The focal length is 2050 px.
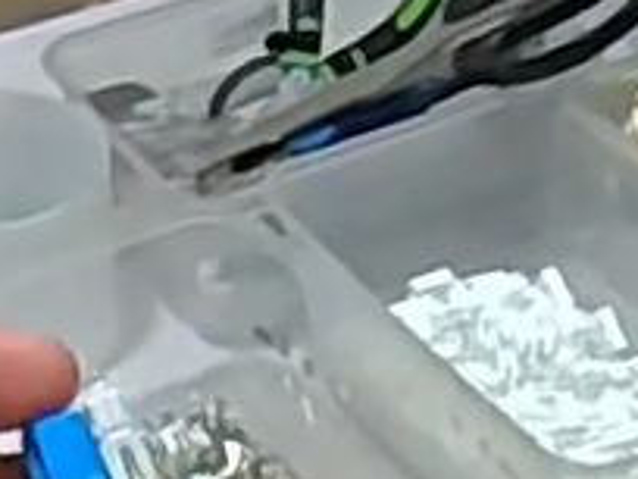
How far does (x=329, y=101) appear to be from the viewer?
72.4 centimetres

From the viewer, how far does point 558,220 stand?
717 millimetres

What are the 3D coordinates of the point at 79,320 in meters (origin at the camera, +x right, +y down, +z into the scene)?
(-0.078, 0.027, 0.677)

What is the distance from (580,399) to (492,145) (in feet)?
0.341

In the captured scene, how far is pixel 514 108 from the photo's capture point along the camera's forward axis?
690 mm

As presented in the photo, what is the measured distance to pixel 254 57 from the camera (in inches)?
29.33

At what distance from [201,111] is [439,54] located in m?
0.096

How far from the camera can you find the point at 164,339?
2.293ft

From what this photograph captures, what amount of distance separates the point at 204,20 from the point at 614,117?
0.157 metres

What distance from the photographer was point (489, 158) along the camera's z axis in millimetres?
702

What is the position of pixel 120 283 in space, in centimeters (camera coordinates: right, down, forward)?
(-6.7, 1.5, 70.2)

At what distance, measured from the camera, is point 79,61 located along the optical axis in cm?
75.2

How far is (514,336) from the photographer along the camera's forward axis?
2.177ft

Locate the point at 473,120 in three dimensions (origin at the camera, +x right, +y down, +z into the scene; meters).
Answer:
(0.052, -0.040, 0.693)

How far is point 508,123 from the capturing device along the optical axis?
695 mm
